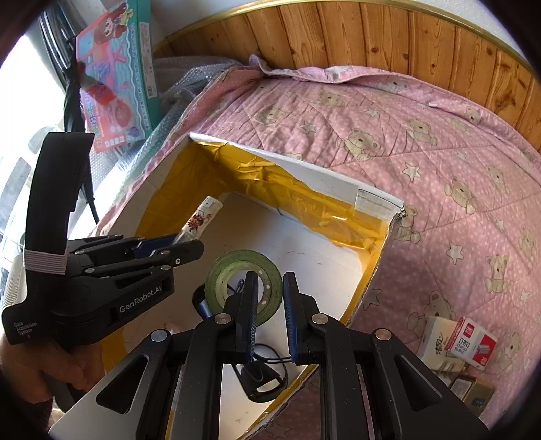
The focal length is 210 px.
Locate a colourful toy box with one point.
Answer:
[115,68]

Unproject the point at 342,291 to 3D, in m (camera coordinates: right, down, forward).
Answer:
(0.080, 0.071, 0.205)

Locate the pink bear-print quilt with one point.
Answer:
(406, 142)

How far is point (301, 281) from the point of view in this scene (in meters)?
0.22

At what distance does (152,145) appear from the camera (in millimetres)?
439

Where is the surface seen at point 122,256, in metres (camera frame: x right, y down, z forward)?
(-0.128, 0.028, 0.151)

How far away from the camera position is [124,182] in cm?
41.9

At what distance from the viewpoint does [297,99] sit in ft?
1.20

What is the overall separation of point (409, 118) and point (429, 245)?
0.771 ft

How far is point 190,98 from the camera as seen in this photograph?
1.483 ft

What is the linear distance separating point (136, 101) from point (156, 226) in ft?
1.46

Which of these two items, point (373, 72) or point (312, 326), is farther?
point (373, 72)

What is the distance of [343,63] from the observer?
1.117ft

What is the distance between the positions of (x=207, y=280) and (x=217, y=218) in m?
0.18

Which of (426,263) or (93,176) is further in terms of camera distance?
(93,176)

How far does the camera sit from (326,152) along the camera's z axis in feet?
0.95

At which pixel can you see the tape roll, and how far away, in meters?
(267, 288), 0.119 meters

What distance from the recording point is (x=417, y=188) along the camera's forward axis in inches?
9.03

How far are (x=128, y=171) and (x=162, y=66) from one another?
1.088ft

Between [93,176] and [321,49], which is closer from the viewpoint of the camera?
[321,49]
